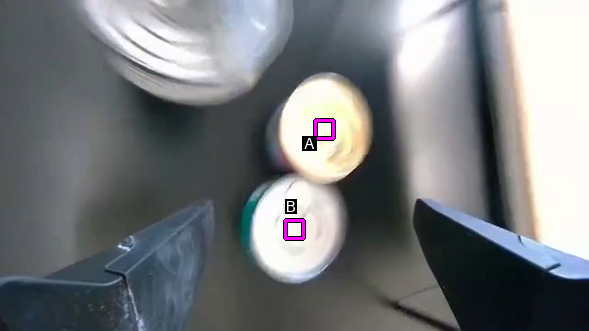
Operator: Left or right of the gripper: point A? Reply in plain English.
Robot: In this image, point A sits on the gripper's right.
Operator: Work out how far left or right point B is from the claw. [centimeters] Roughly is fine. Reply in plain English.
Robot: The side-to-side move that centers the gripper on point B is 1 cm to the left.
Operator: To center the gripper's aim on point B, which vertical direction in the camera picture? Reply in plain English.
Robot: In image space, the end effector points at point B after moving down.
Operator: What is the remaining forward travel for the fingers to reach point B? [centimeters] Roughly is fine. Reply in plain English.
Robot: The remaining forward travel before the fingers are even with point B is 12 cm.
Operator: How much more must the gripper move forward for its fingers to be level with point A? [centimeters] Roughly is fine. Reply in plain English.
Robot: In the pointing direction, the distance still to close between the jaws and point A is 16 cm.
